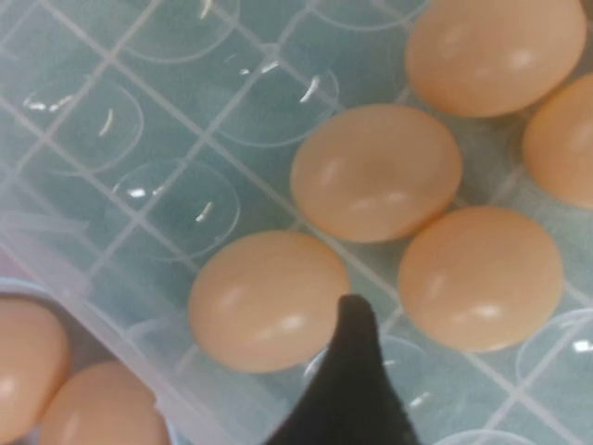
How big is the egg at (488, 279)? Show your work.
Actual span ~ 4.7 cm
Endpoints: (398, 279), (562, 279)
Span in pixels = 562 - 398 = 164 px
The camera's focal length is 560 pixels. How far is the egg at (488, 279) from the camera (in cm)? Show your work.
Depth = focal length * actual span / span in pixels = 560 * 4.7 / 164 = 16.0 cm
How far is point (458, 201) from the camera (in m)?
0.20
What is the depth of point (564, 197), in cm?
16.8
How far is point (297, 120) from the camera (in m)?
0.21
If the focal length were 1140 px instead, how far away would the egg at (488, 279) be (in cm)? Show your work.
Depth = focal length * actual span / span in pixels = 1140 * 4.7 / 164 = 32.7 cm
